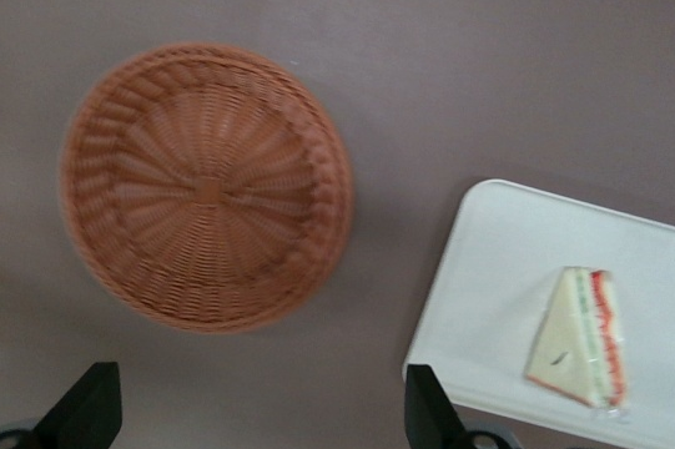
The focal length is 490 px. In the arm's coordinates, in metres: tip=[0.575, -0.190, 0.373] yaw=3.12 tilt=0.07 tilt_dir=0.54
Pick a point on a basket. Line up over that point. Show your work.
Basket: at (207, 188)
Where the gripper would land: (309, 195)
Offset right in the picture ≈ -0.108 m
Offset up in the picture ≈ 0.007 m
Picture right, in the arm's axes = (cos(yaw), sin(yaw)) = (cos(3.12), sin(3.12)) = (-1.000, 0.022)
Picture up, in the arm's axes = (-sin(yaw), cos(yaw)) = (-0.022, -1.000)
Move = offset right * picture right + offset up * picture up = -0.108 * (-1.000, 0.022) + 0.007 * (-0.022, -1.000) = (0.108, -0.009) m
Target = tip + move = (0.575, -0.190) + (0.108, -0.009) = (0.683, -0.199) m
Distance to move = sqrt(0.108^2 + (-0.009)^2) = 0.108 m
Already lined up (within 0.02 m)? 0.108 >= 0.02, so no
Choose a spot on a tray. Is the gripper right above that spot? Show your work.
Tray: at (485, 293)
Where the gripper would land: (309, 195)
Offset right in the picture ≈ 0.198 m
Offset up in the picture ≈ -0.115 m
Picture right, in the arm's axes = (cos(yaw), sin(yaw)) = (cos(3.12), sin(3.12)) = (-1.000, 0.022)
Picture up, in the arm's axes = (-sin(yaw), cos(yaw)) = (-0.022, -1.000)
Move = offset right * picture right + offset up * picture up = 0.198 * (-1.000, 0.022) + (-0.115) * (-0.022, -1.000) = (-0.195, 0.119) m
Target = tip + move = (0.575, -0.190) + (-0.195, 0.119) = (0.380, -0.071) m
Distance to move = sqrt((-0.195)^2 + 0.119^2) = 0.228 m
Lined up (within 0.02 m)? 0.228 >= 0.02, so no
